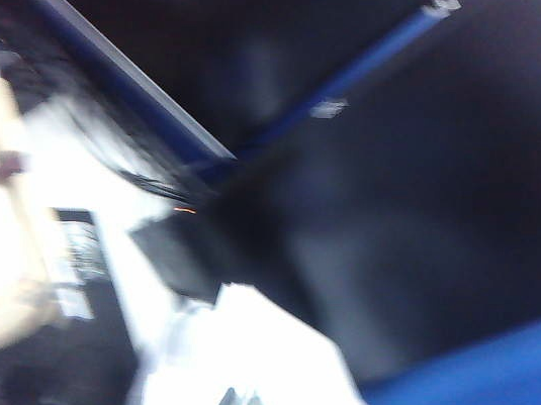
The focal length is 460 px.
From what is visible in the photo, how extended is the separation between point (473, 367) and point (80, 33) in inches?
22.21

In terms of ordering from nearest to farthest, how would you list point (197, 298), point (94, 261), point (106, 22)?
1. point (106, 22)
2. point (94, 261)
3. point (197, 298)

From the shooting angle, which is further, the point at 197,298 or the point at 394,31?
the point at 197,298

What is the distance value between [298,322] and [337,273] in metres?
0.08

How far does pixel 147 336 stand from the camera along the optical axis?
0.56 m

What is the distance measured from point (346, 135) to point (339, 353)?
0.29 m

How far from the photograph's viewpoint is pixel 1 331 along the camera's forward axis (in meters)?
0.40

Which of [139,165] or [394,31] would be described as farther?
[139,165]

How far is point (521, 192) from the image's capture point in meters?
0.44

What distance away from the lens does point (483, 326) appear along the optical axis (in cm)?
50.1

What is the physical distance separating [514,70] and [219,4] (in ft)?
0.96

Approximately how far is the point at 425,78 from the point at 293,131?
0.15 meters

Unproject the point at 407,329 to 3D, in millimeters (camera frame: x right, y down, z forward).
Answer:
(164, 154, 547)

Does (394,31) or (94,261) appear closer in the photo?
(394,31)

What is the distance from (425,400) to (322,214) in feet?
0.80

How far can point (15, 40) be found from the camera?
21.98 inches

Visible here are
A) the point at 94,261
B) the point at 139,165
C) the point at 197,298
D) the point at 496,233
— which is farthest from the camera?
the point at 139,165

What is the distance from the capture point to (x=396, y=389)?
1.782ft

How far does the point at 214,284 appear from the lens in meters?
0.67

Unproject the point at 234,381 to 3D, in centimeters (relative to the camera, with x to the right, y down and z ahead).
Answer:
(-3.6, 17.6, 44.9)

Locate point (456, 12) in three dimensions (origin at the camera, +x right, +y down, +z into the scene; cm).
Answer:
(17.1, -17.5, 42.5)

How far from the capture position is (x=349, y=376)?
60.4 cm

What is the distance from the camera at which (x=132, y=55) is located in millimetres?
533
